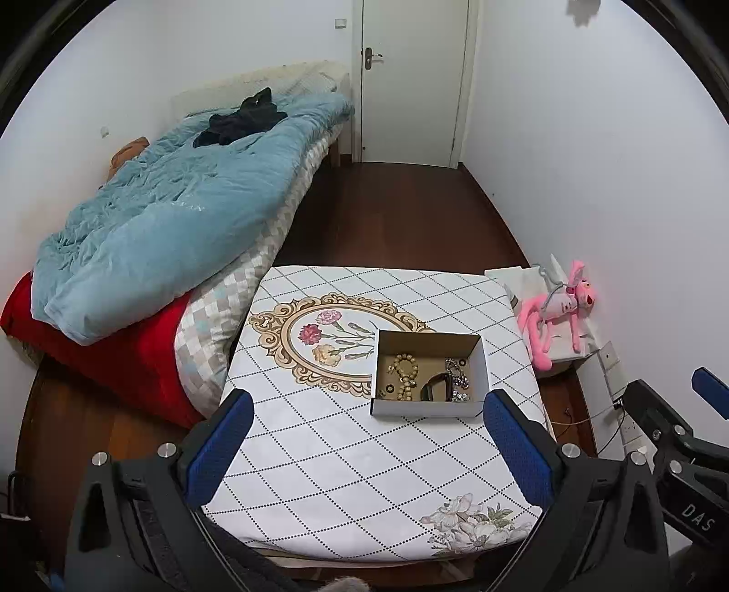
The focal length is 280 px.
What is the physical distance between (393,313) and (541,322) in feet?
2.098

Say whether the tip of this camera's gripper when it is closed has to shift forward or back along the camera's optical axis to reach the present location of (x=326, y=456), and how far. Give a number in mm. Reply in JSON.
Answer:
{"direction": "forward", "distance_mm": 243}

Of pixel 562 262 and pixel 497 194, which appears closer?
pixel 562 262

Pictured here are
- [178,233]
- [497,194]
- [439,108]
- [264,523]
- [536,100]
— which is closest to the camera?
[264,523]

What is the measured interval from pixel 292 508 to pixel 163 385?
0.399 meters

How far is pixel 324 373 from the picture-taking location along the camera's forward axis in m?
0.466

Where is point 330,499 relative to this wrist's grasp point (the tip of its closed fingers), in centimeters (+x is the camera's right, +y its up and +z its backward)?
(-5.2, -23.7, -20.0)

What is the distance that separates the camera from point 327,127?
1350 mm

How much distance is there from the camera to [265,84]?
1.490 meters

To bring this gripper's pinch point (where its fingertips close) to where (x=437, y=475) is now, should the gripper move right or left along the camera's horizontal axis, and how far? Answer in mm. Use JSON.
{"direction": "right", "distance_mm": 105}

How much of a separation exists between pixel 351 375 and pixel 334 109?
160.0cm

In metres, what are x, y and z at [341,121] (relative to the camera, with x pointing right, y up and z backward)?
(-0.174, 1.280, -1.596)

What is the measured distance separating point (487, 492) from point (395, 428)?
0.184 m

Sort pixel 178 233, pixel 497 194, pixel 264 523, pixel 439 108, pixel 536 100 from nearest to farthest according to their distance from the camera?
pixel 264 523, pixel 178 233, pixel 536 100, pixel 497 194, pixel 439 108

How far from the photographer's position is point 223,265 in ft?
1.880

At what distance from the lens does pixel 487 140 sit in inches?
61.35

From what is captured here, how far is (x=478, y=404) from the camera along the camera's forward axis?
37.0cm

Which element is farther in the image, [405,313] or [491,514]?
[405,313]

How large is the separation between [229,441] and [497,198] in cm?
187.7

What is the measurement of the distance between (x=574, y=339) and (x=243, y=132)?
1793 millimetres

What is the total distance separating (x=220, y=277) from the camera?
0.574 metres

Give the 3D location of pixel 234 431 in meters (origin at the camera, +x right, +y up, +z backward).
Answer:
(-0.049, -0.046, -0.089)

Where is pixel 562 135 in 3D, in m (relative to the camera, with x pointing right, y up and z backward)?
(0.823, 0.731, -0.786)

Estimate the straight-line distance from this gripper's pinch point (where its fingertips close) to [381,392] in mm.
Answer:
331

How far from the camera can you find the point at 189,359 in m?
0.453

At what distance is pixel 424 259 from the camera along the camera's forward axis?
1357 millimetres
